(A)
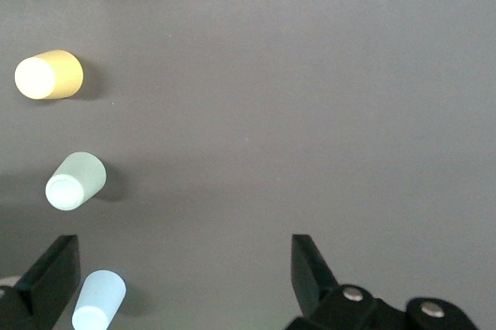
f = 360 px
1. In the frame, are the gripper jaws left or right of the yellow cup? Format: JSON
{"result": "right"}
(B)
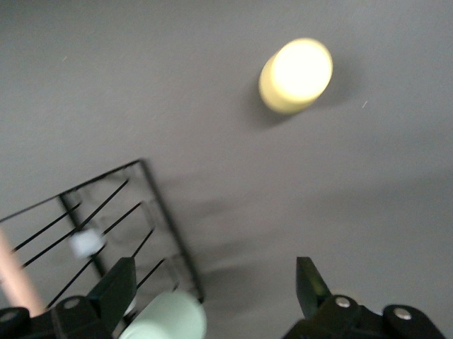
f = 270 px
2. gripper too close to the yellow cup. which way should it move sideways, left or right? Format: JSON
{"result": "left"}
